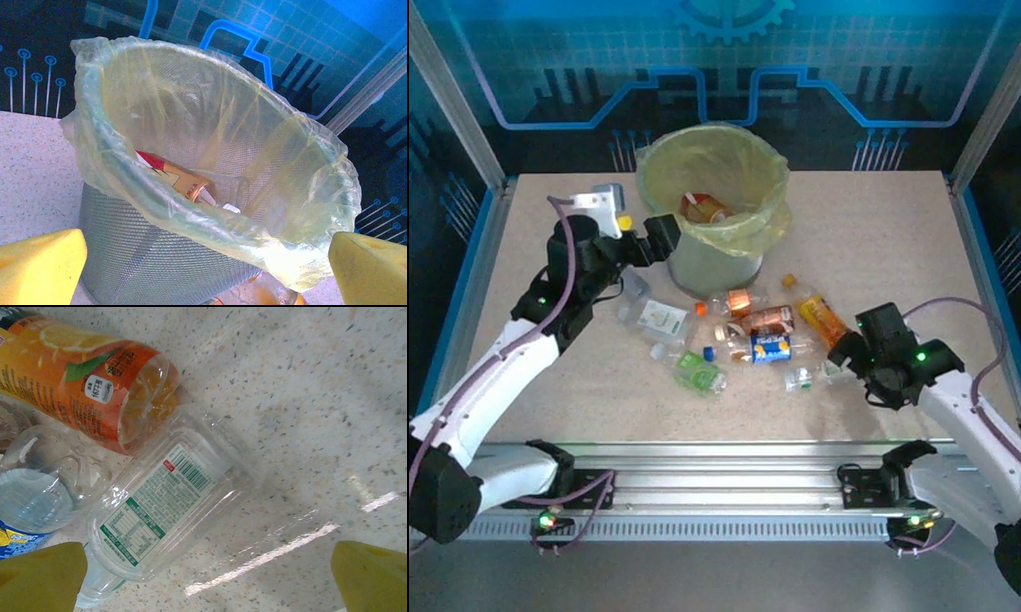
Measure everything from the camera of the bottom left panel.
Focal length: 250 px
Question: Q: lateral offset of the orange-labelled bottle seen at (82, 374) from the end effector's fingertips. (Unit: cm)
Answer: Maybe 6.1cm left.

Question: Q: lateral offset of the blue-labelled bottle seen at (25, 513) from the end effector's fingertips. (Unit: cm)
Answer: Maybe 11.6cm left.

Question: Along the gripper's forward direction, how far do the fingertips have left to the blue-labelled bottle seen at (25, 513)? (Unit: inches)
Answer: 2.3in ahead.

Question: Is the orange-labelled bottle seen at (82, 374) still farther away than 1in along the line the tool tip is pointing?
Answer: yes

